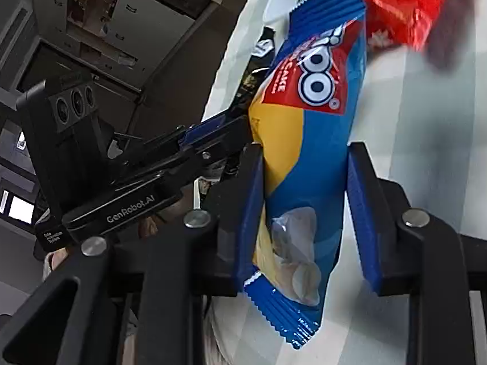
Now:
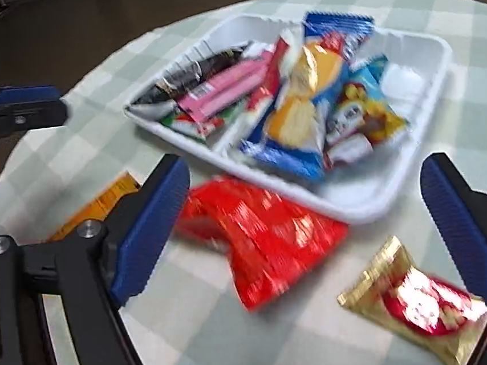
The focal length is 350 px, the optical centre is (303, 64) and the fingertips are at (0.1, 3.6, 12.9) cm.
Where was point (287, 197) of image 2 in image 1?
out of view
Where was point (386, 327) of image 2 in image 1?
out of view
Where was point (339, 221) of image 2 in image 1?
out of view
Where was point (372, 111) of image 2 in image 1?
out of view
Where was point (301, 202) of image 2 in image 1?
out of view
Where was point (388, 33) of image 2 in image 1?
out of view
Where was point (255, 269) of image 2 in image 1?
[409, 15]
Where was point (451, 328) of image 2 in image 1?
out of view
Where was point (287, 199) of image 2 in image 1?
out of view
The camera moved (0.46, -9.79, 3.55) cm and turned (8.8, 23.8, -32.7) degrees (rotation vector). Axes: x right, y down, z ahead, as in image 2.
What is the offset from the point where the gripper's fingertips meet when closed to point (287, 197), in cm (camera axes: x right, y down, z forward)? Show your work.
In image 1: out of view, so can't triangulate
Depth ~ 20.7 cm
Right of the camera ~ -1.0 cm
Down from the camera ~ 8.3 cm
Offset = (right, down, depth) - fingertips = (-1.0, 8.3, 20.7) - (0.1, 3.6, 12.9) = (-1.1, 4.7, 7.8) cm
If I closed now, would that point be between the fingertips? no
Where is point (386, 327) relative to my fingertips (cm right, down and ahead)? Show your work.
In image 1: out of view, so can't triangulate
Depth ~ 15.1 cm
Right of the camera ~ 4.6 cm
Down from the camera ~ 14.7 cm
Offset = (right, down, depth) - fingertips = (4.6, 14.7, 15.1) - (0.1, 3.6, 12.9) = (4.5, 11.1, 2.2) cm
If I closed now, would that point be between the fingertips? no
